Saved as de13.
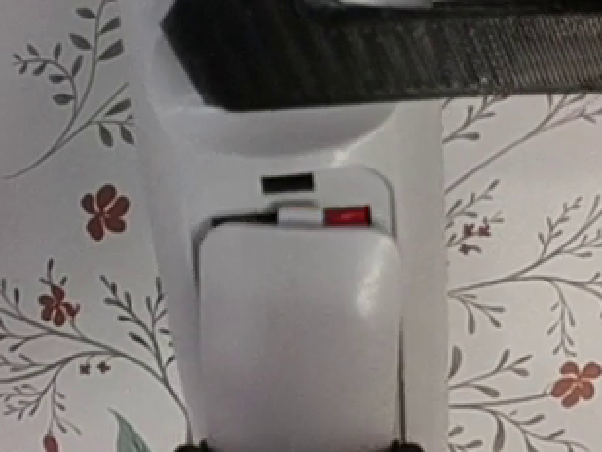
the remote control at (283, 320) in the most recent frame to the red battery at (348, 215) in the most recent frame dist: 0.017m
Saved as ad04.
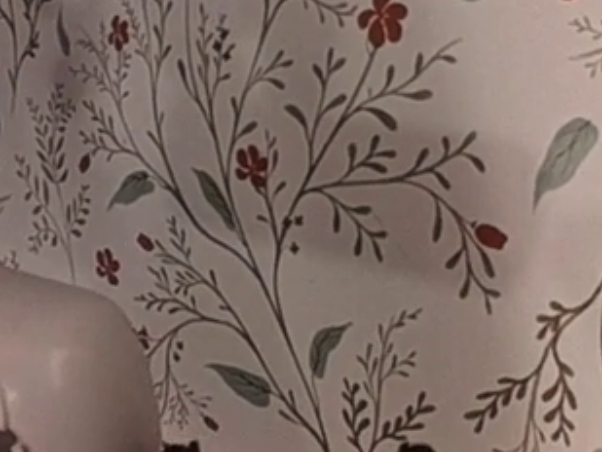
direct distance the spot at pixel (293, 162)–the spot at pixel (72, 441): 0.157m
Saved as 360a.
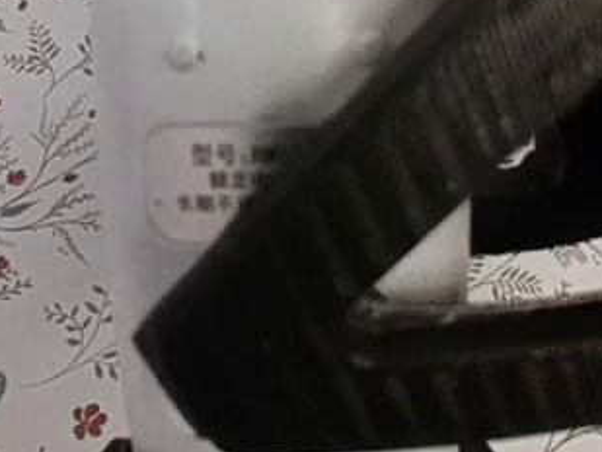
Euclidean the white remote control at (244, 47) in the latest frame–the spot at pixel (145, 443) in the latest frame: 0.051m
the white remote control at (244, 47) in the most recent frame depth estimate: 0.064m
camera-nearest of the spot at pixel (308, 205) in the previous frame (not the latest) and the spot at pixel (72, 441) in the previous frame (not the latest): the spot at pixel (72, 441) in the previous frame (not the latest)
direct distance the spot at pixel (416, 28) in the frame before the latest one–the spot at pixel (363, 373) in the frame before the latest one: 0.121m
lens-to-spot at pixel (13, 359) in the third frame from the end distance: 0.209m
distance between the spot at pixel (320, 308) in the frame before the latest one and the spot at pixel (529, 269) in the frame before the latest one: 0.077m
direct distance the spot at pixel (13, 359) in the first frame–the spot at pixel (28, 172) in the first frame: 0.064m
